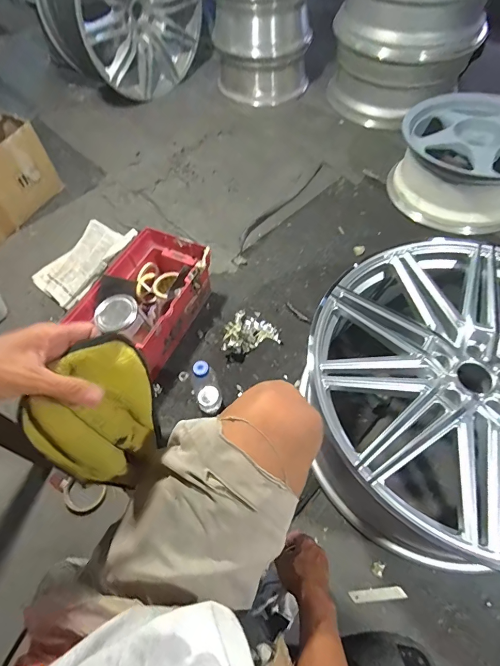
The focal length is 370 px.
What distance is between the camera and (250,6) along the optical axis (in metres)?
1.329

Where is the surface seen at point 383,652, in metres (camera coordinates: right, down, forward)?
(0.215, 0.518, 0.603)

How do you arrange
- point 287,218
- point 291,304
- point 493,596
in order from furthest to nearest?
point 287,218 > point 291,304 > point 493,596

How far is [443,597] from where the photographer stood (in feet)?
2.165

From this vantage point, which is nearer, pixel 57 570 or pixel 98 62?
pixel 57 570

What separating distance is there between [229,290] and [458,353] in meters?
0.600

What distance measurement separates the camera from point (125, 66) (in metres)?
1.437

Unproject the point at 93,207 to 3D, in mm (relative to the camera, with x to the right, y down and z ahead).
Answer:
(-509, -408, 1211)

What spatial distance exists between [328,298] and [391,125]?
1181 millimetres

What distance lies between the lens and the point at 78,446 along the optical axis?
16.49 inches

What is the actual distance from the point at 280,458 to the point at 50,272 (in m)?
0.997

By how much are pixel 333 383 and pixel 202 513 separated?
34.4 centimetres

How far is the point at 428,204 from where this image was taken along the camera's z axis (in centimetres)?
116.9

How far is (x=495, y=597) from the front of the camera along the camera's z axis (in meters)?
0.658

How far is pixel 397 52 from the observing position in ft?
4.344

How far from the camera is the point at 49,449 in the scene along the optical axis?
40.6 centimetres

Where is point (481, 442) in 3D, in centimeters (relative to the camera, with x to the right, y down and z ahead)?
(36.4, 17.3, 58.6)

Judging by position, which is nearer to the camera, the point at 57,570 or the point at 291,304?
the point at 57,570

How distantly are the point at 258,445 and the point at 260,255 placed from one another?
0.811 meters

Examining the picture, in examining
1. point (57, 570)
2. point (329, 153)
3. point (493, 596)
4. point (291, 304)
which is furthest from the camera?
point (329, 153)

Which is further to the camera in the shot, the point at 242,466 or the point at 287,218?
the point at 287,218

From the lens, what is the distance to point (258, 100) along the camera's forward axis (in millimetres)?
1581

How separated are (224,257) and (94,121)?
1.067 metres
